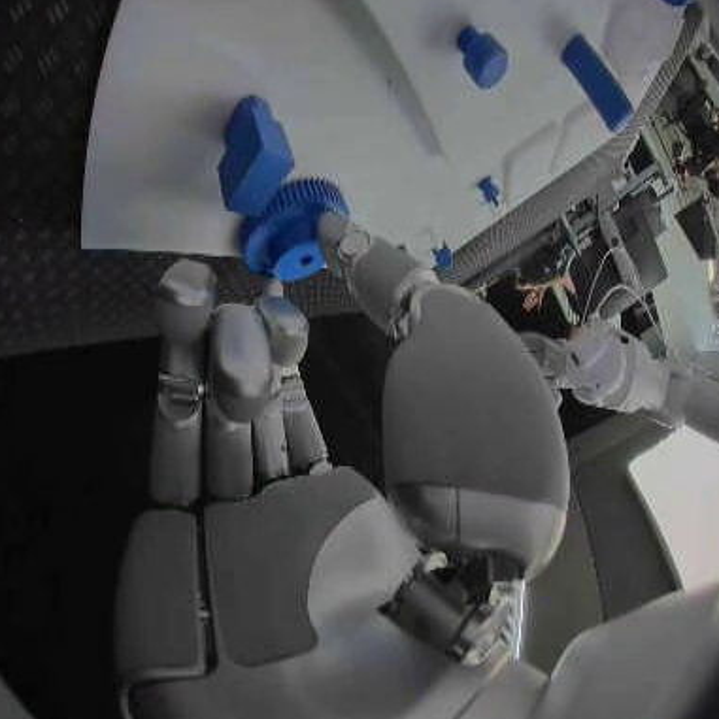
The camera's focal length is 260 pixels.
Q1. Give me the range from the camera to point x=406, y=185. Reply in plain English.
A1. Point x=406, y=185 appears at a camera distance of 14.5 cm.

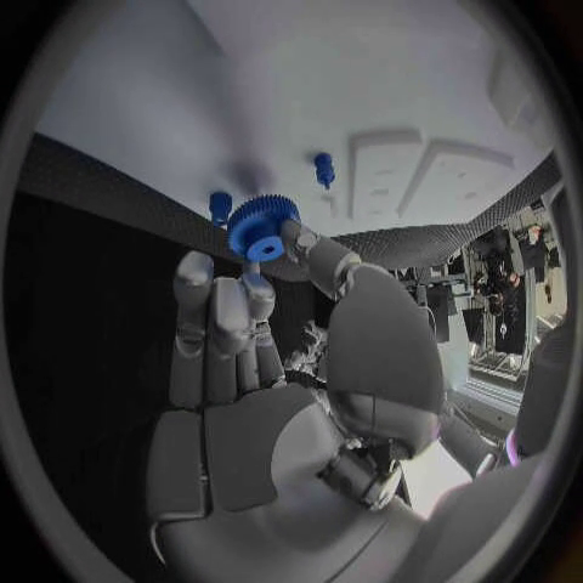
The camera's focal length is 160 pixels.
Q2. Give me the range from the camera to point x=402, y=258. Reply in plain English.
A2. Point x=402, y=258 appears at a camera distance of 40.7 cm.

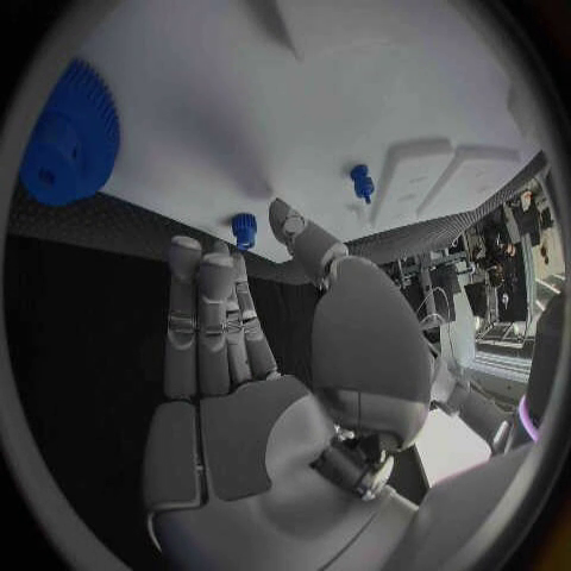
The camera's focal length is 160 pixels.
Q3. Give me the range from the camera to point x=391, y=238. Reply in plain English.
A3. Point x=391, y=238 appears at a camera distance of 26.7 cm.

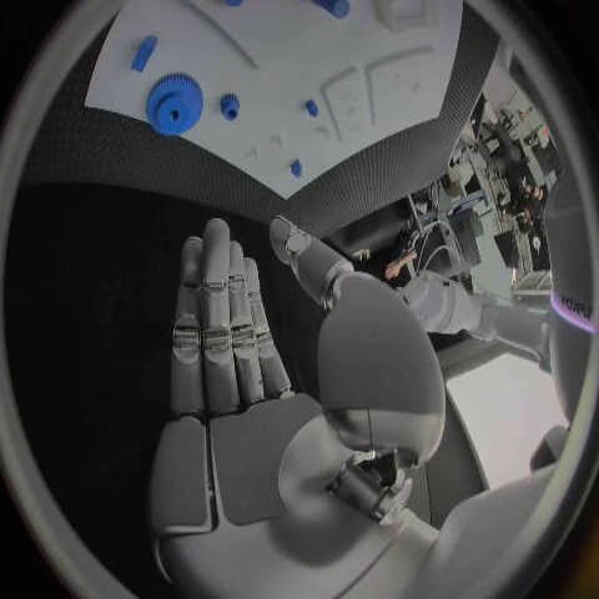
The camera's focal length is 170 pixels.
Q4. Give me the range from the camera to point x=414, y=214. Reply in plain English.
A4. Point x=414, y=214 appears at a camera distance of 98.0 cm.

